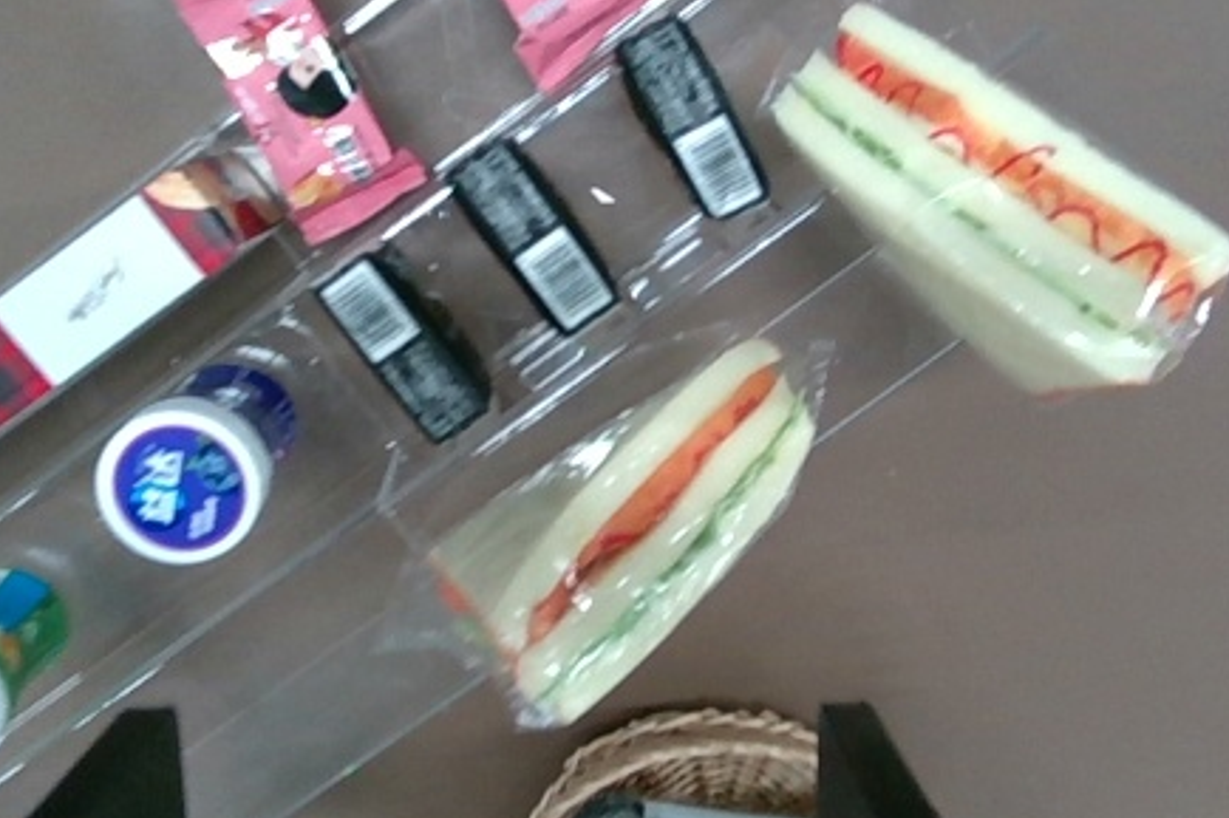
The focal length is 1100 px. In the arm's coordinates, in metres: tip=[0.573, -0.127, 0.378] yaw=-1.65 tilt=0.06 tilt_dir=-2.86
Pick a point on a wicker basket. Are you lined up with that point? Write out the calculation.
Wicker basket: at (624, 779)
Going straight down, the gripper lands at: (546, 309)
Gap right in the image: about 0.033 m
Gap up in the image: about -0.242 m
Image right, in the arm's axes = (cos(yaw), sin(yaw)) = (cos(-1.65), sin(-1.65)) = (-0.079, -0.997)
Image up, in the arm's axes = (-sin(yaw), cos(yaw)) = (0.997, -0.079)
Move = gap right * image right + gap up * image up = 0.033 * (-0.079, -0.997) + (-0.242) * (0.997, -0.079) = (-0.244, -0.014) m
Goal = tip + move = (0.573, -0.127) + (-0.244, -0.014) = (0.329, -0.141) m
Distance to move = sqrt((-0.244)^2 + (-0.014)^2) = 0.244 m
Lined up (within 0.02 m)? 0.244 >= 0.02, so no
